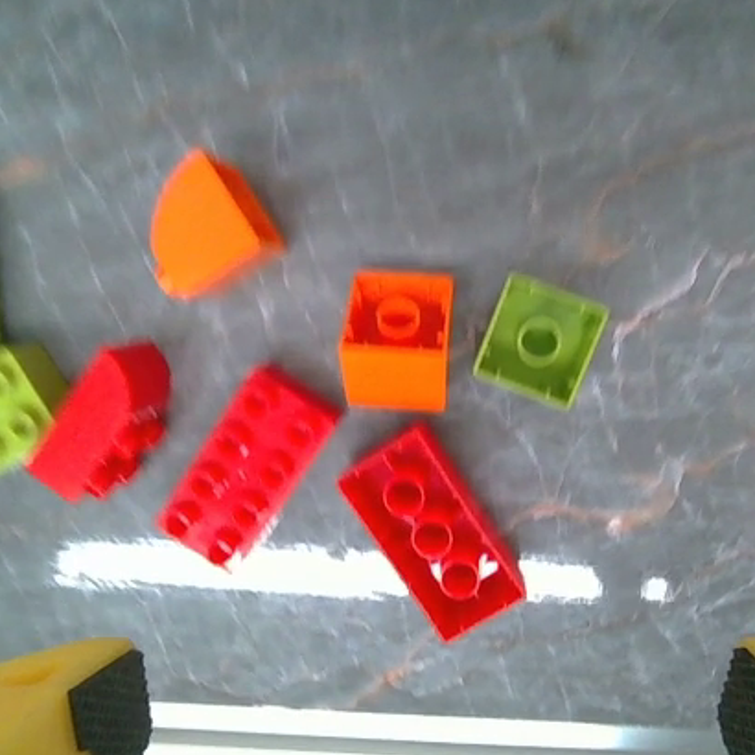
Prompt: how far do the fingers have to go forward to get to the lime green lego at (544,332)
Response: 13.7cm forward.

Prompt: Compute the lateral displacement of the red lego at (457,569) from the center of the fingertips.
Response: Probably 0.8cm to the right.

Prompt: aligned with the orange lego at (212,231) within 4.3cm?
Response: no

Prompt: How much reach is still needed along the approach axis to get level with the red lego at (457,569)?
Response: 11.7cm.

Prompt: Give me the side offset to the lime green lego at (544,332), measured from the fingertips.
Response: Looks like 3.4cm to the right.

Prompt: what's the forward distance to the orange lego at (212,231) from the fingertips along the gripper's axis
Response: Close to 13.8cm.

